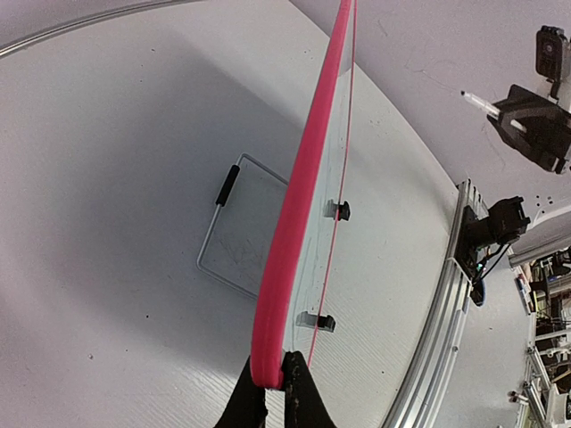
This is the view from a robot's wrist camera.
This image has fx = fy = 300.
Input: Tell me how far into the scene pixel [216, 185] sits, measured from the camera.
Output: 34.6 centimeters.
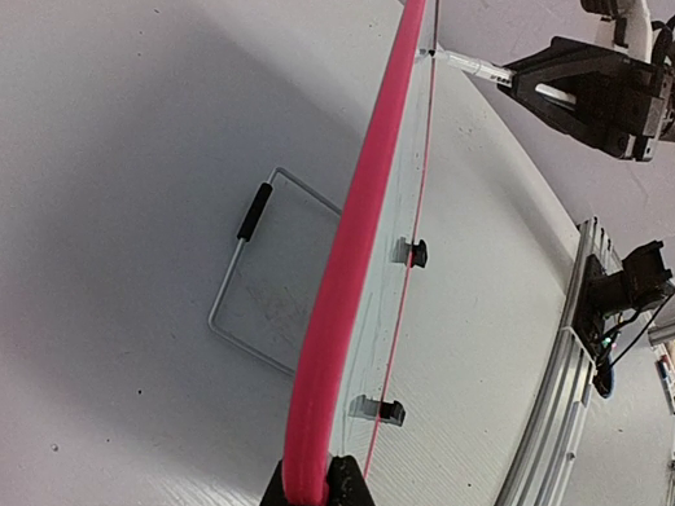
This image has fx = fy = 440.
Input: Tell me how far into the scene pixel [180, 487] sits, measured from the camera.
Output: 24.2 centimeters.
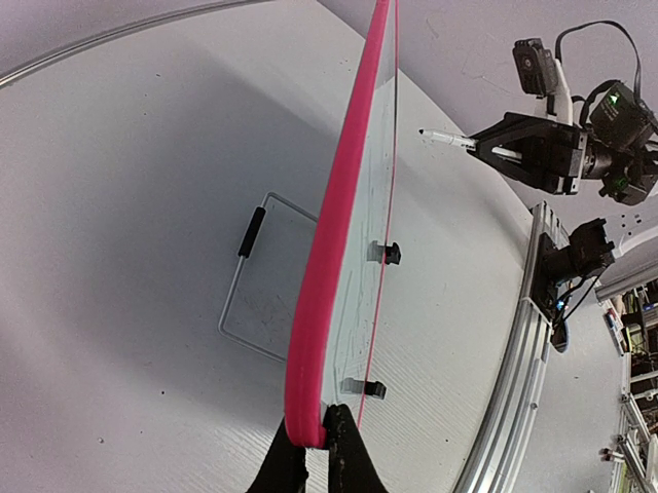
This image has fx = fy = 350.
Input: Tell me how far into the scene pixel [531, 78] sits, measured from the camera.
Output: 26.4 centimeters.
